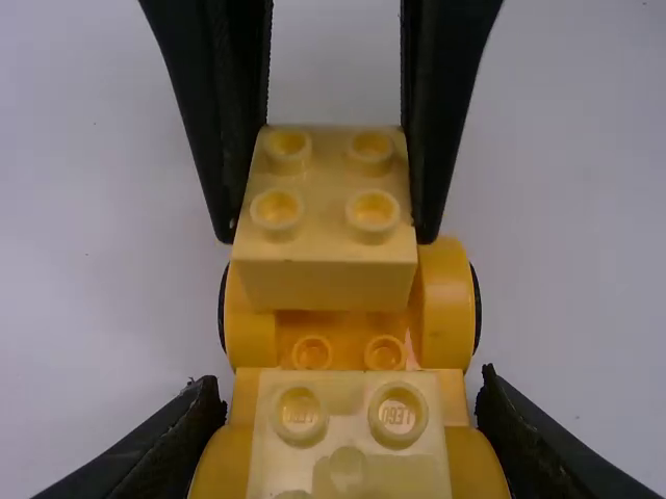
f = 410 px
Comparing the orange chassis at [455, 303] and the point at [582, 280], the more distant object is the point at [582, 280].
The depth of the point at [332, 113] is 17 cm.
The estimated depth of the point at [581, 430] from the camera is 10 cm.
